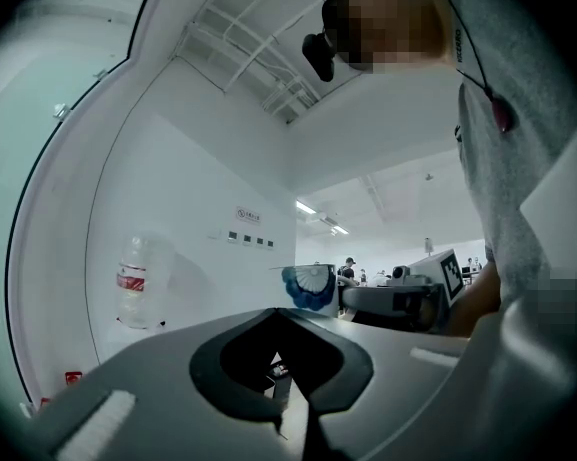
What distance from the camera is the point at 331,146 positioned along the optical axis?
1.565 m

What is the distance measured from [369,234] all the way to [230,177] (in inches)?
212.61

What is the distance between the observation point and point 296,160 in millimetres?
1822

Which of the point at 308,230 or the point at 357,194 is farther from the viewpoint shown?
the point at 308,230

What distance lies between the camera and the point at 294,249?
160.3cm

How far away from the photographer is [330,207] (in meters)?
4.467

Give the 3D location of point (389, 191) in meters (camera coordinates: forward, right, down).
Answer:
(3.438, 2.578, -1.007)

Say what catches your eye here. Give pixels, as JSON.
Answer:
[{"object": "cup", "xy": [310, 284]}]

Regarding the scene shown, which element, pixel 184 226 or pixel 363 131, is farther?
pixel 363 131

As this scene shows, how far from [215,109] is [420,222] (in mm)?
6057

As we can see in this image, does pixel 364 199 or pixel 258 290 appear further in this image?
pixel 364 199

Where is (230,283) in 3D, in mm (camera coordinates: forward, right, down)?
(1008, -418, 384)

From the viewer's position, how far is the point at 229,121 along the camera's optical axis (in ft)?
3.816

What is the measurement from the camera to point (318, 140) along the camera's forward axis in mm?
1695

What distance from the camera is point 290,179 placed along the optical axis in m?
1.742

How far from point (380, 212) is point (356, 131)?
3477 millimetres

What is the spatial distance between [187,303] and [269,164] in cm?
142.2

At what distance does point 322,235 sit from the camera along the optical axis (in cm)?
564.2
